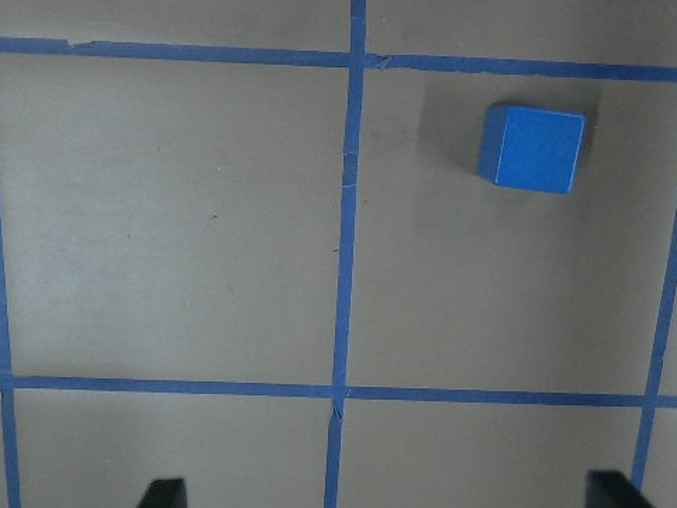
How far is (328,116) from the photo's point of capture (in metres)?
0.447

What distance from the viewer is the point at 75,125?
44.3 cm

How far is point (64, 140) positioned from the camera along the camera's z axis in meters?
0.445

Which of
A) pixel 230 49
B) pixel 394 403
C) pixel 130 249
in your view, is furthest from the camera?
pixel 394 403

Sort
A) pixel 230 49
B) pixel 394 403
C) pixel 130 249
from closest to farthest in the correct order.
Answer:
pixel 230 49, pixel 130 249, pixel 394 403

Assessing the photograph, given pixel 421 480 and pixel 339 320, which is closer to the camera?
pixel 339 320

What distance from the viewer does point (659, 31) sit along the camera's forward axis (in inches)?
17.34

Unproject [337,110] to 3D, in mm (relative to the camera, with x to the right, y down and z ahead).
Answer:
(-1, -98, 446)

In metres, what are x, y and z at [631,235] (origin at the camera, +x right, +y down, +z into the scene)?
(0.210, -0.013, 0.472)

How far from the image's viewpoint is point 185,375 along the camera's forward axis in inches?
19.18

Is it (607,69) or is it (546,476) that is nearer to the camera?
(607,69)

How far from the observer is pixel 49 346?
1.571 ft

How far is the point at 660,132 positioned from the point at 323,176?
0.776ft

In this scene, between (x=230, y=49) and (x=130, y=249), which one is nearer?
(x=230, y=49)

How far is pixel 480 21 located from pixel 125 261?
0.966ft

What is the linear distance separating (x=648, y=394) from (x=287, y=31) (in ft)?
1.239

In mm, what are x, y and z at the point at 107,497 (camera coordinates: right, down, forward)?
(-180, 190, 509)

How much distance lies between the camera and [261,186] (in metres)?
0.456

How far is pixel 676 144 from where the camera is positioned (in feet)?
1.503

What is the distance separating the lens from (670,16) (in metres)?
0.438

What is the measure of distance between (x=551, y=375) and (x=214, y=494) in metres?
0.275

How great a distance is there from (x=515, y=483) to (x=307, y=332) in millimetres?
206

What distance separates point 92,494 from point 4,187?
0.243 m
